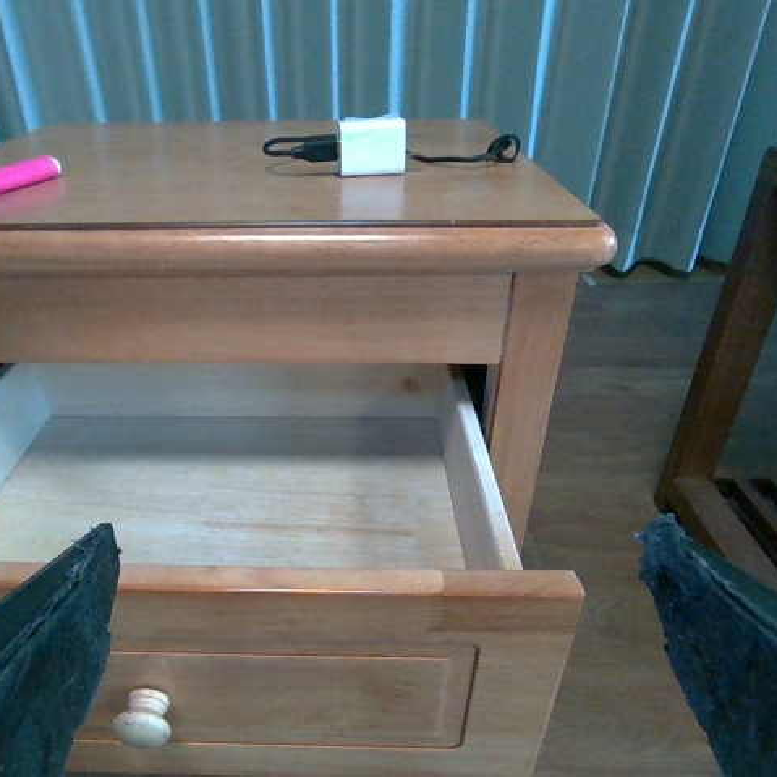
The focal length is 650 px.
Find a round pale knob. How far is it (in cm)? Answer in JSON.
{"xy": [143, 729], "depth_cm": 27.7}
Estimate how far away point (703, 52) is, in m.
1.484
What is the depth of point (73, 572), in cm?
8.5
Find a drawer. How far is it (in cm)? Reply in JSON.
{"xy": [334, 611], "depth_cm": 26.1}
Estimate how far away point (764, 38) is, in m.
1.463
